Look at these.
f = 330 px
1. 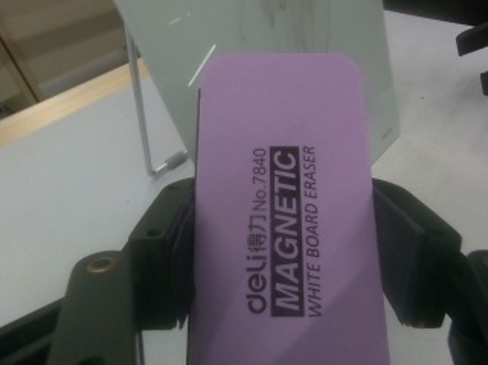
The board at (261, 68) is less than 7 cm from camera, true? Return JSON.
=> {"result": false}
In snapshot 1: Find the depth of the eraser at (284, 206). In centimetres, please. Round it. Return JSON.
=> {"result_cm": 8}
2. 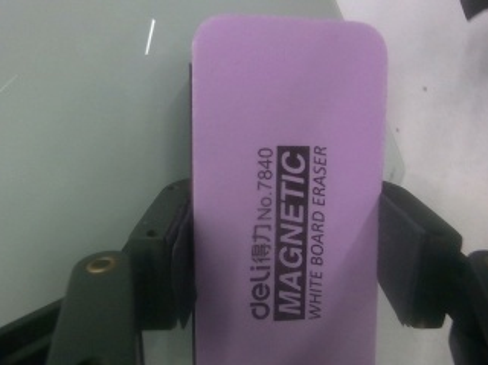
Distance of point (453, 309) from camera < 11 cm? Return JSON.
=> {"result": true}
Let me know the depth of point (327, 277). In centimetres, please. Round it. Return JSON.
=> {"result_cm": 8}
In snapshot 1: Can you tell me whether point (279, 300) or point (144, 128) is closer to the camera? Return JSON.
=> {"result": "point (279, 300)"}
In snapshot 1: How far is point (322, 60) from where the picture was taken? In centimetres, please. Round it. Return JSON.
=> {"result_cm": 9}
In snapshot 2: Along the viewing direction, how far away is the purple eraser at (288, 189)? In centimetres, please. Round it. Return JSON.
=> {"result_cm": 8}
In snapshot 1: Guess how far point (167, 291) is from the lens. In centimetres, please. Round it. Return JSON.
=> {"result_cm": 7}
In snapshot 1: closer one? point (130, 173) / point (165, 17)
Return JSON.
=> {"result": "point (165, 17)"}
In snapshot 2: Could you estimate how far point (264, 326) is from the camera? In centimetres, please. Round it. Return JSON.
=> {"result_cm": 8}
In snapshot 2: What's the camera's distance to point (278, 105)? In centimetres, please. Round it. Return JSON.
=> {"result_cm": 8}
